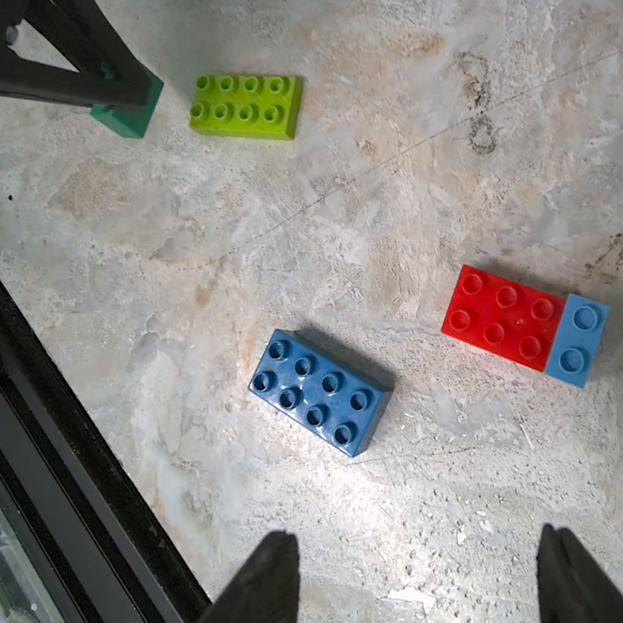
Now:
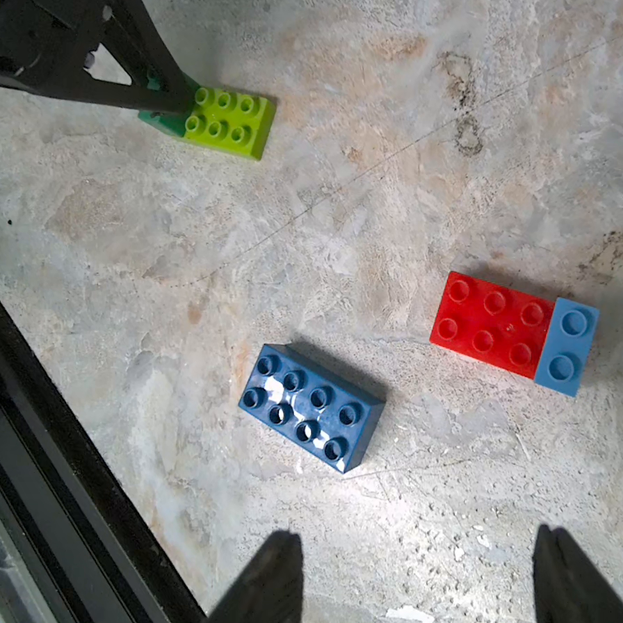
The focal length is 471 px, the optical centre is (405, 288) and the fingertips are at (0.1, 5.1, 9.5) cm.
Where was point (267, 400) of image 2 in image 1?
[278, 384]
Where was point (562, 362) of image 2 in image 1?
[572, 355]
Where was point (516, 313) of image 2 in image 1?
[526, 307]
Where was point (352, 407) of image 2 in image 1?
[363, 393]
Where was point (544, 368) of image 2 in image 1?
[555, 361]
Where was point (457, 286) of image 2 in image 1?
[470, 280]
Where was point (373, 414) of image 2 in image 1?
[382, 400]
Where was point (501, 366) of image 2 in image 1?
[510, 358]
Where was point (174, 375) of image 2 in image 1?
[180, 358]
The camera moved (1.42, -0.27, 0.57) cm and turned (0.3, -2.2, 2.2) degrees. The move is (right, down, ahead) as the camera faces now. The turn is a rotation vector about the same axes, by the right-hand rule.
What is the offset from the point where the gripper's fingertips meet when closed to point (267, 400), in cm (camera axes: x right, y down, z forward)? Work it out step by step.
Match in image 1: (278, 384)
Lens distortion: small
With the camera's turn undone = (278, 384) rotated by (-0.3, 2.2, -2.2) degrees = (301, 390)
Parallax in x = 301 − 267 = 34 px
Pixels from centre = 301 − 405 = -104 px
Depth = (focal length × move right − pixels from centre × move ahead) / parallax = (471 × 1.42 − (-104) × 0.57) / 34 = (668.82 − (-59.28)) / 34 = 728.1 / 34 = 21.4 cm
Right of the camera ≈ -6.3 cm
Down from the camera ≈ 4.7 cm
Offset = (right, down, depth) − fingertips = (-6.3, 4.7, 21.4) − (0.1, 5.1, 9.5) = (-6.4, -0.4, 11.9) cm
Between the fingers? no
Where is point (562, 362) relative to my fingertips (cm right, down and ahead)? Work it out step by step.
Match in image 1: (572, 355)
Lens distortion: small
With the camera's turn undone = (572, 355) rotated by (-0.3, 2.2, -2.2) degrees = (595, 352)
Parallax in x = 595 − 562 = 33 px
Pixels from centre = 595 − 405 = 190 px
Depth = (focal length × move right − pixels from centre × move ahead) / parallax = (471 × 1.42 − 190 × 0.57) / 33 = (668.82 − 108.3) / 33 = 560.52 / 33 = 17.0 cm
Right of the camera ≈ 5.6 cm
Down from the camera ≈ 2.5 cm
Offset = (right, down, depth) − fingertips = (5.6, 2.5, 17.0) − (0.1, 5.1, 9.5) = (5.5, -2.6, 7.5) cm
Between the fingers? no
